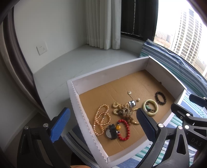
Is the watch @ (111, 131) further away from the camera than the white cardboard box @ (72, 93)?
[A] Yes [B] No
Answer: [B] No
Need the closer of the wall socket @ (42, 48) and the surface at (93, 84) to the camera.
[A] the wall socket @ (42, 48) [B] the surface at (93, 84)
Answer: [B] the surface at (93, 84)
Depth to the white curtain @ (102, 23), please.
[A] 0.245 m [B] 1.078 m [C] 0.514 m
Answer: [C] 0.514 m
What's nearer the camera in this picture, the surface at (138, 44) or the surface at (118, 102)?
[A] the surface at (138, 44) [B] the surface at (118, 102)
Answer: [B] the surface at (118, 102)
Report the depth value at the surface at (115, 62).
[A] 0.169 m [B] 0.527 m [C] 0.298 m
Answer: [B] 0.527 m
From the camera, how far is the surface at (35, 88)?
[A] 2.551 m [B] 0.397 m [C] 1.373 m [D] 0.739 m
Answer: [B] 0.397 m
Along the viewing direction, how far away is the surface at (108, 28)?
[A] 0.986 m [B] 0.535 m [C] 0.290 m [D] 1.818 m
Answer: [B] 0.535 m
